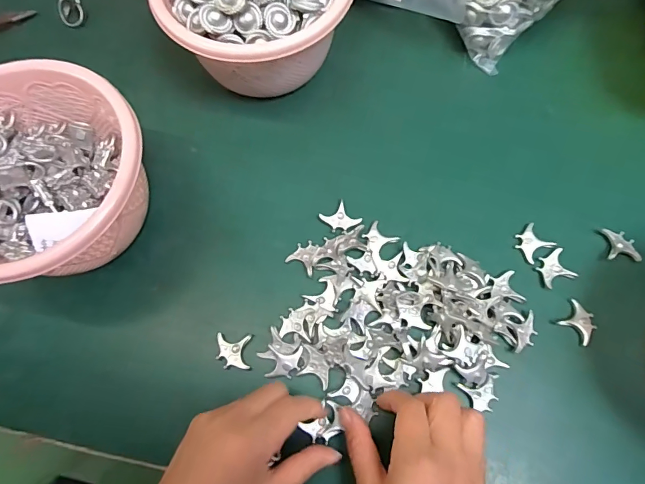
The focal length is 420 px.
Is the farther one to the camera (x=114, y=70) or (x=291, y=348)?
(x=114, y=70)

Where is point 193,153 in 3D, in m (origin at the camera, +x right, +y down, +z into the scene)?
(-0.109, -0.075, 0.353)

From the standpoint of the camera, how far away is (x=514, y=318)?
30.1cm

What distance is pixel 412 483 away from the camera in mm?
221

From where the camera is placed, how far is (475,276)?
1.007 ft

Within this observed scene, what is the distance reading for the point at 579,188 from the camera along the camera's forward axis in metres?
0.34

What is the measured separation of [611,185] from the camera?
1.107ft

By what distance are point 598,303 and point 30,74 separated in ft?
1.41

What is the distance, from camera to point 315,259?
31.9cm

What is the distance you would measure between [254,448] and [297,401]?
0.04 metres

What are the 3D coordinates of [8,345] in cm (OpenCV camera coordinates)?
(-22.9, 7.6, 30.5)

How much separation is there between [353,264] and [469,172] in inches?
5.32

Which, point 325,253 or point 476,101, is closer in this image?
point 325,253

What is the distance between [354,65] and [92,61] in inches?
9.28

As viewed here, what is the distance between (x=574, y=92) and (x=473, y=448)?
0.31 meters

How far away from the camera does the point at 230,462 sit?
0.718ft

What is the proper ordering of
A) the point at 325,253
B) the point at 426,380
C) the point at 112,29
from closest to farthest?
the point at 426,380 → the point at 325,253 → the point at 112,29

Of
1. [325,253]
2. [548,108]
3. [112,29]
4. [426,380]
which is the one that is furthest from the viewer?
[112,29]

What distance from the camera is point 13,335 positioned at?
30.8 cm

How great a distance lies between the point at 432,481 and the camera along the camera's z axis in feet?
0.72

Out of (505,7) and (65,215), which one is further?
(505,7)

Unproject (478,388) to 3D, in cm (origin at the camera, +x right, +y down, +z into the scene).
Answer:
(10.7, 10.0, 28.6)

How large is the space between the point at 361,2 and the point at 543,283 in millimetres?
290
